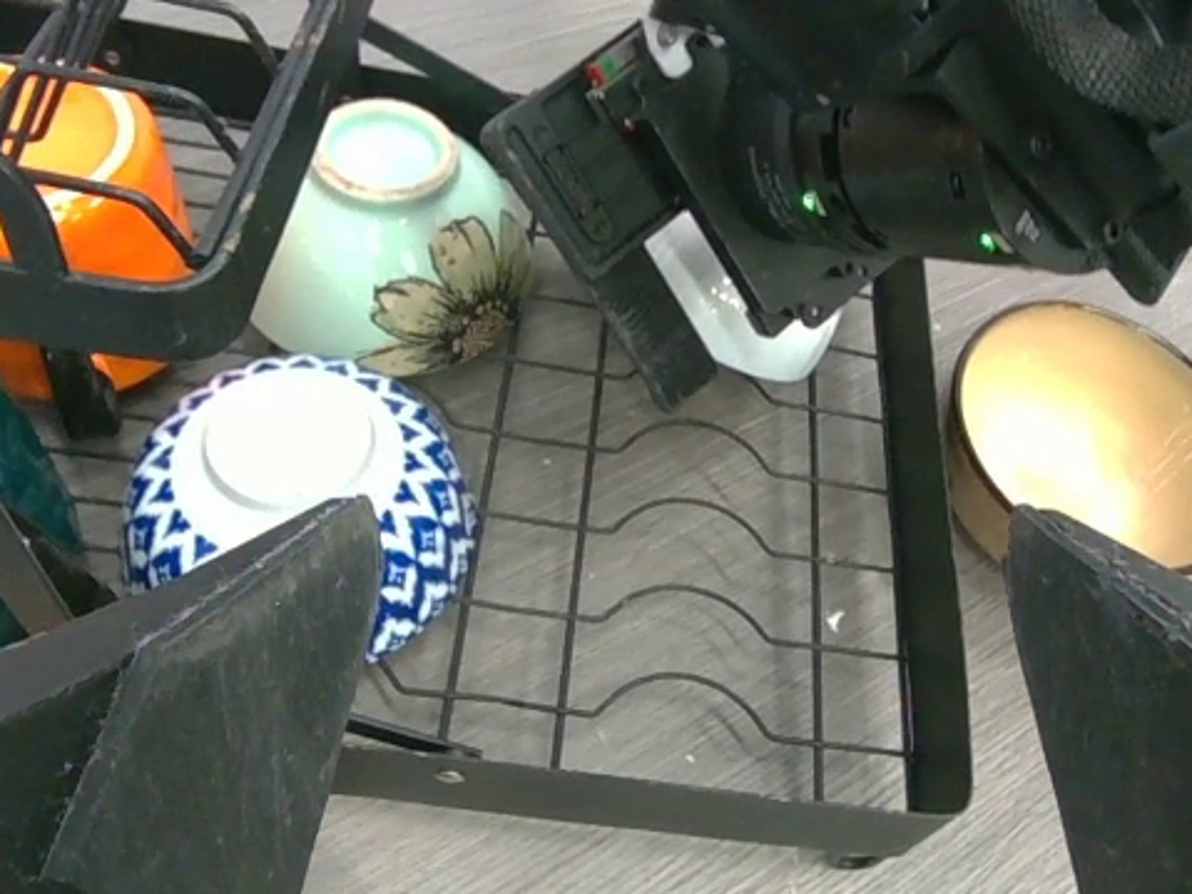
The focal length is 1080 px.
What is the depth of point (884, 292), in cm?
48.4
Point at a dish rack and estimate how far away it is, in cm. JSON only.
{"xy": [683, 676], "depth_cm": 39.2}
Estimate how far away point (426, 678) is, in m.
0.38
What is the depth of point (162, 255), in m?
0.37
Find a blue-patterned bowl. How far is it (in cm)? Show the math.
Pixel: (302, 432)
Edges: (144, 447), (473, 544)
Size in pixels = sqrt((473 - 144)**2 + (544 - 447)**2) = 343 px
Physical size ~ 10.6 cm
Distance = focal length * physical size / size in pixels = 1080 * 10.6 / 343 = 33.4 cm
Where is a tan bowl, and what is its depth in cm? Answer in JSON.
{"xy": [1093, 434], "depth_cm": 46.9}
